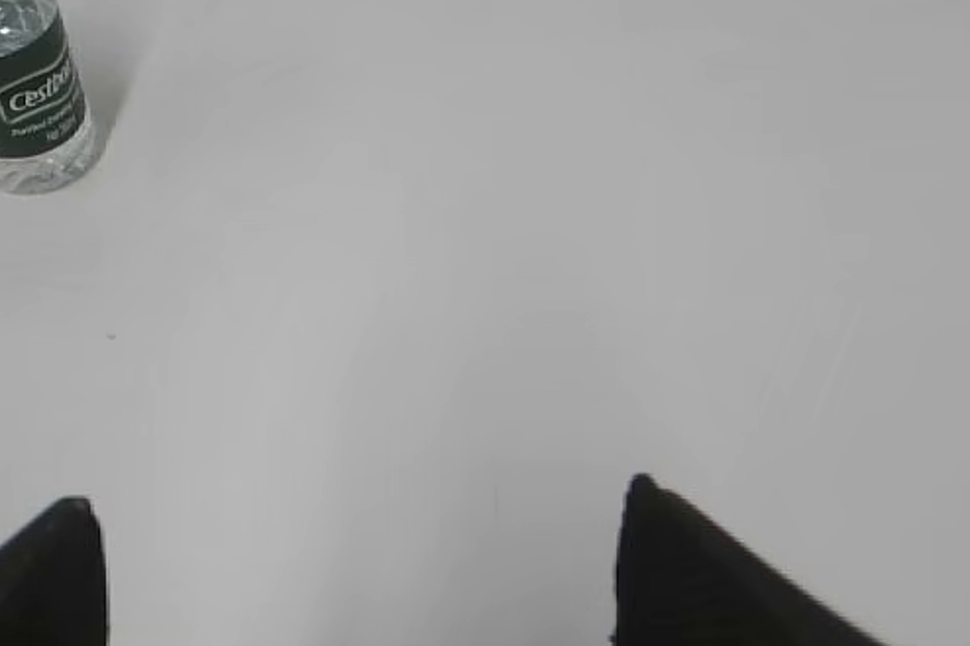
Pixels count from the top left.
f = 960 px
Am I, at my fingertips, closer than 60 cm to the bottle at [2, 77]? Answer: Yes.
